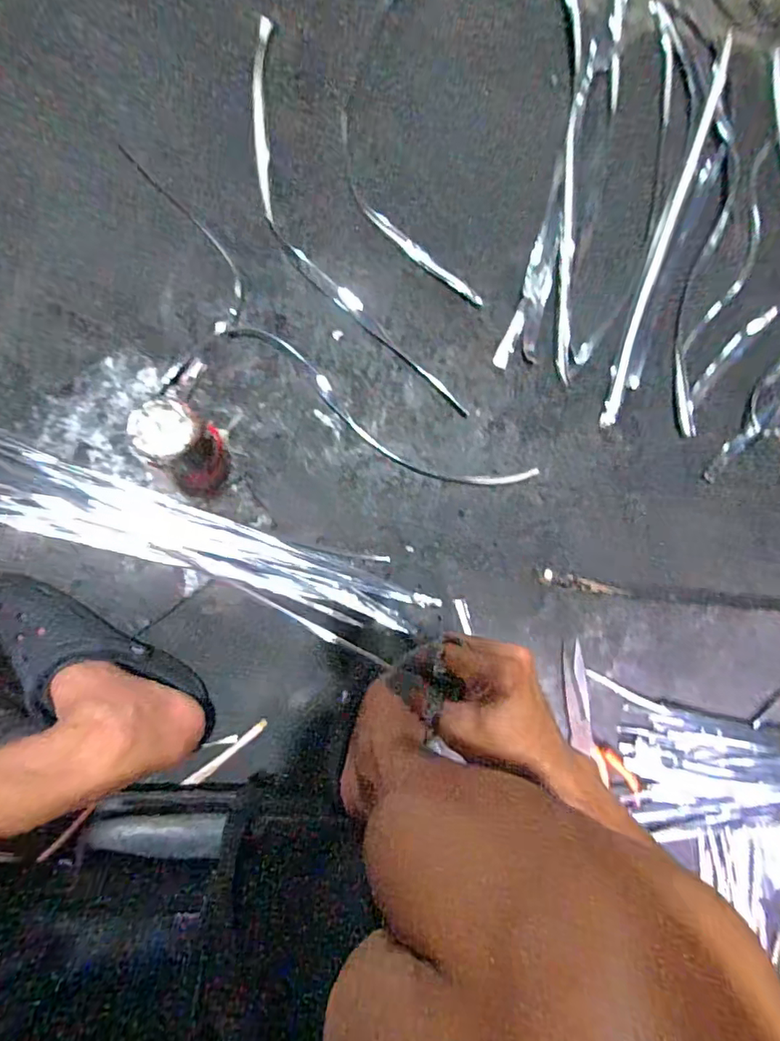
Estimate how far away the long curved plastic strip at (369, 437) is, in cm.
59.0
